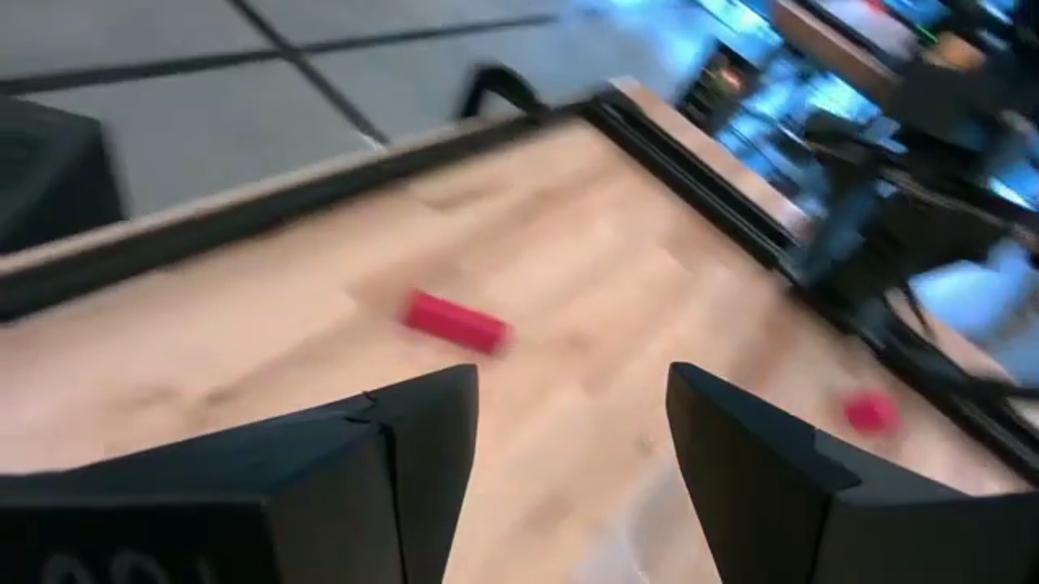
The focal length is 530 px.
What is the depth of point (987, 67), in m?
0.300
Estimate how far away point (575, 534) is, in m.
0.326
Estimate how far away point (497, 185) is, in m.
0.517
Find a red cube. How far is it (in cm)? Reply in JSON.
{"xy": [870, 412], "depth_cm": 47.7}
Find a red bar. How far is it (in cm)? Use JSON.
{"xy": [456, 318], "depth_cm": 37.1}
